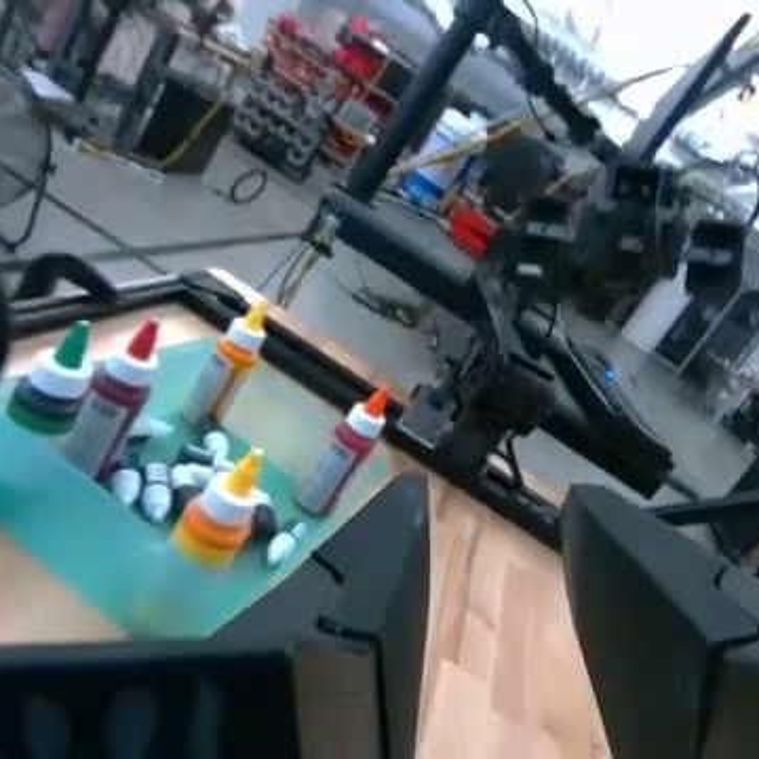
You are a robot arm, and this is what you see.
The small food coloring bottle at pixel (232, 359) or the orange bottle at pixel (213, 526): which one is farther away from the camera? The small food coloring bottle.
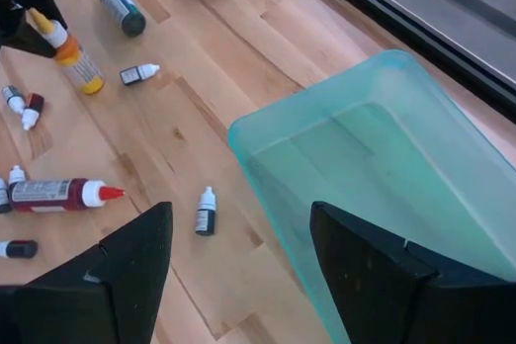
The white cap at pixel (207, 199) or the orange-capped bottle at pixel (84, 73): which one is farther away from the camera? The orange-capped bottle.
